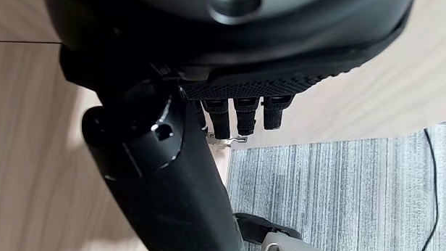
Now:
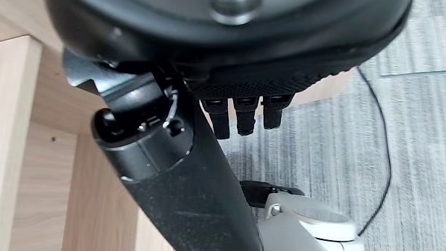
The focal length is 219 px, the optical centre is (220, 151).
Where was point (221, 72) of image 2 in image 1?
on the gripper
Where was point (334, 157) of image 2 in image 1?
[385, 196]
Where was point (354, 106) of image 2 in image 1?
[409, 147]
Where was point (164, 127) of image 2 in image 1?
moved
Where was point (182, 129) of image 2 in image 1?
moved
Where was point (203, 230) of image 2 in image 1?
on the gripper
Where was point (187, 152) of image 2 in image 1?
moved
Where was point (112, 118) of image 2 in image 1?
on the gripper
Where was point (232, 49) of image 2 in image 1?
on the gripper
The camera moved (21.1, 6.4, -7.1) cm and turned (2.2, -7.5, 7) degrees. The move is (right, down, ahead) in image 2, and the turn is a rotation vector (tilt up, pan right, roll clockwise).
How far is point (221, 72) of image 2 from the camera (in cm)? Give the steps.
Match in image 1: it moves with the camera, so can't triangulate
Depth by eye: about 6.2 cm
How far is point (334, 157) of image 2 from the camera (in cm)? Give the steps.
Match in image 1: (385, 196)
Lens distortion: small
With the camera's turn undone = (385, 196) rotated by (-2.2, 7.5, -7) degrees = (442, 186)
Disparity in x = 442 - 334 = 108 px
Pixels from centre = 442 - 220 = 222 px
Depth = (focal length * move right - pixels from centre * move ahead) / disparity = (219 * 21.1 - 222 * (-7.1)) / 108 = (4620.9 - (-1576.2)) / 108 = 6197.1 / 108 = 57.4 cm
